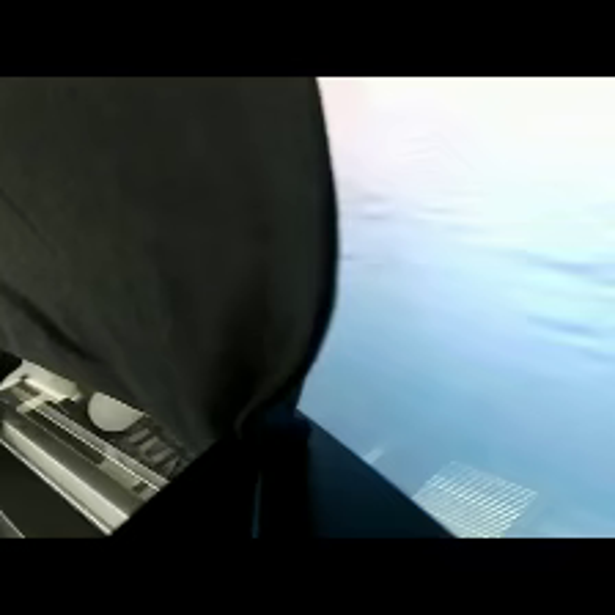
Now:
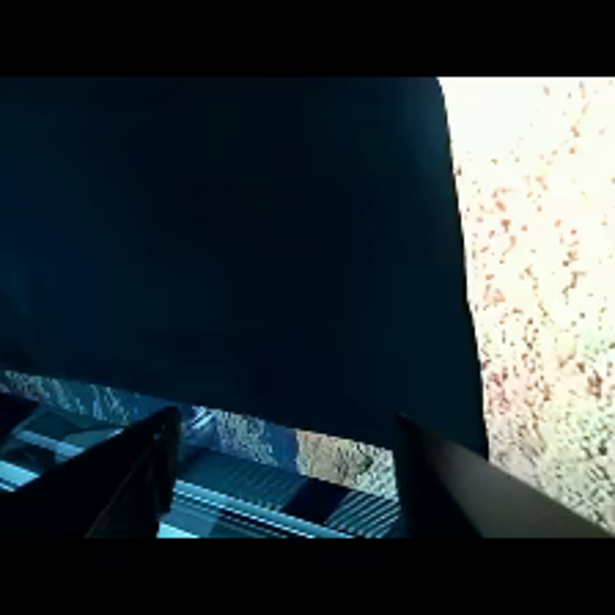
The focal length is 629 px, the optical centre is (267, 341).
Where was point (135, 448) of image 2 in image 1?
on the gripper
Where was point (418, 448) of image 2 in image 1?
on the gripper
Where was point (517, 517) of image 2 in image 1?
on the gripper
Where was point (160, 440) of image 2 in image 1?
on the gripper
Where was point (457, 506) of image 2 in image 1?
on the gripper
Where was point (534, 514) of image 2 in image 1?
on the gripper
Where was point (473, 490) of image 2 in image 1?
on the gripper
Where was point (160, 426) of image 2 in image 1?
on the gripper
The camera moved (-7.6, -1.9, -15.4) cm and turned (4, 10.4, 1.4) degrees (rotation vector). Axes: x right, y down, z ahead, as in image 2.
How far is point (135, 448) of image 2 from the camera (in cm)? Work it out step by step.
Same point in image 1: it moves with the camera, so can't triangulate
Estimated depth ≈ 17.0 cm
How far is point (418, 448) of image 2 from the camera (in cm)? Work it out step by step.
Same point in image 1: it moves with the camera, so can't triangulate
Estimated depth ≈ 17.7 cm
